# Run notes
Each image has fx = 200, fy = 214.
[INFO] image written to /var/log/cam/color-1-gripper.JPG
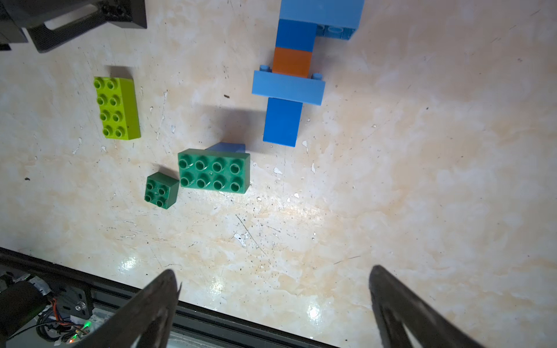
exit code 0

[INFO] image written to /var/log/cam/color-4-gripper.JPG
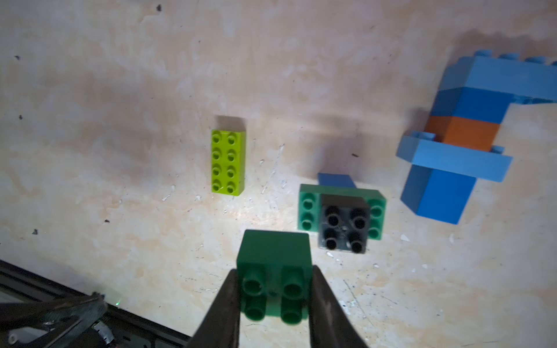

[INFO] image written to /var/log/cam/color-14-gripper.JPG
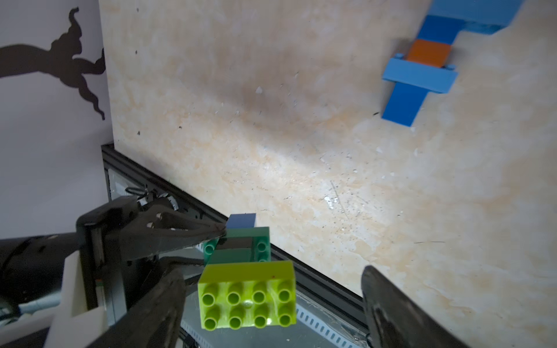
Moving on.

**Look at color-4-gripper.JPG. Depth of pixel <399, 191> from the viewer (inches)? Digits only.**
7.6

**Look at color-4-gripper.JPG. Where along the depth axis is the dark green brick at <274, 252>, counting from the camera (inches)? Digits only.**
3.3

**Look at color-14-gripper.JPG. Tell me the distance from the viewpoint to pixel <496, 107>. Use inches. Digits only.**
8.1

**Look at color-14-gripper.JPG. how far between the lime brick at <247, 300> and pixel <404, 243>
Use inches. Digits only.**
10.2

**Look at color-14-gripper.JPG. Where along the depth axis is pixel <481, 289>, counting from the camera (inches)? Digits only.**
10.0

